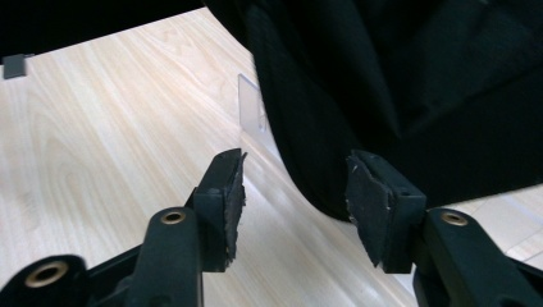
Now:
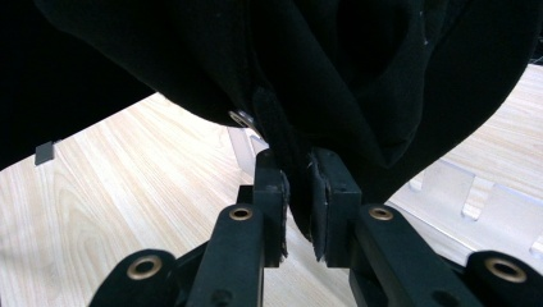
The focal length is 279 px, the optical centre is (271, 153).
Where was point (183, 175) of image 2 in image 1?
[179, 123]
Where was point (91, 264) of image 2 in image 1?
[74, 201]
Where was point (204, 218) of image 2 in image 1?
[199, 171]
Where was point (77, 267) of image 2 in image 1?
[58, 202]
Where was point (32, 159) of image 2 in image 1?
[1, 71]
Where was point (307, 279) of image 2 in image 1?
[298, 248]
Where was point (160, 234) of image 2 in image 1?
[151, 181]
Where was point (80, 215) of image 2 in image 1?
[60, 146]
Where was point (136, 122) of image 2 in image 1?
[126, 51]
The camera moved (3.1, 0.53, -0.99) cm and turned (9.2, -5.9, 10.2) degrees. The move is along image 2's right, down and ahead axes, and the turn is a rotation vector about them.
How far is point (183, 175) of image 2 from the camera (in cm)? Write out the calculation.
Same point in image 1: (179, 123)
Lens distortion: small
Without the rotation = (179, 123) rotated by (-9.2, 5.9, -10.2) degrees = (210, 182)
Disparity in x = 210 - 183 = 27 px
Pixels from centre = 210 - 271 = -61 px
Depth = (focal length · move right - pixels from centre · move ahead) / disparity = (279 · 3.1 - (-61) · (-0.99)) / 27 = (864.9 - 60.39) / 27 = 804.51 / 27 = 29.8 cm
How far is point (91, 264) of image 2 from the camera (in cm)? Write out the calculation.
Same point in image 1: (74, 201)
Lens distortion: small
Without the rotation = (74, 201) rotated by (-9.2, 5.9, -10.2) degrees = (121, 276)
Disparity in x = 121 - 91 = 30 px
Pixels from centre = 121 - 271 = -150 px
Depth = (focal length · move right - pixels from centre · move ahead) / disparity = (279 · 3.1 - (-150) · (-0.99)) / 30 = (864.9 - 148.5) / 30 = 716.4 / 30 = 23.9 cm
